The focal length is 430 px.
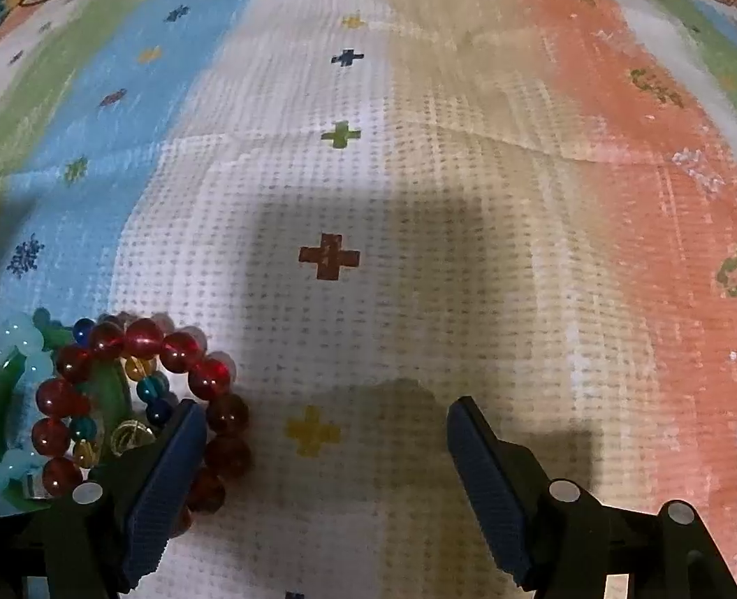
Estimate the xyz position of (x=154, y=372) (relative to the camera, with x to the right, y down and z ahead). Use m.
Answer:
(-0.070, 0.024, 0.127)

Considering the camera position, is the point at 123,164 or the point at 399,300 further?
the point at 123,164

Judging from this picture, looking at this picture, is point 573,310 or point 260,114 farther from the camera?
point 260,114

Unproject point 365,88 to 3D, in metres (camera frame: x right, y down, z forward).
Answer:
(0.000, -0.100, 0.186)

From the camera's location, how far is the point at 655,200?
15.7 centimetres

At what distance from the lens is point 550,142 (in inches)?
6.69

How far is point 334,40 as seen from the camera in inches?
8.30

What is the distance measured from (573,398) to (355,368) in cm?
6.9

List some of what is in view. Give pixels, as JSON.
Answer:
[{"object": "red bead bracelet", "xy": [154, 401]}]

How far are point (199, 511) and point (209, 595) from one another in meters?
0.027

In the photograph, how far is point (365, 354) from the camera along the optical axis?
0.130 meters

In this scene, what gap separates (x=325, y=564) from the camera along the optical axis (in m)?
0.102

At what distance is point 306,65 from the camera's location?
199mm

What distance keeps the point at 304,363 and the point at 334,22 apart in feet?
0.695

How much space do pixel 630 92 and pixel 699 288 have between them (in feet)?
0.420

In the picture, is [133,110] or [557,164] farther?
[133,110]

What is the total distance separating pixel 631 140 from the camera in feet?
0.568

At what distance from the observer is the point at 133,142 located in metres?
0.180
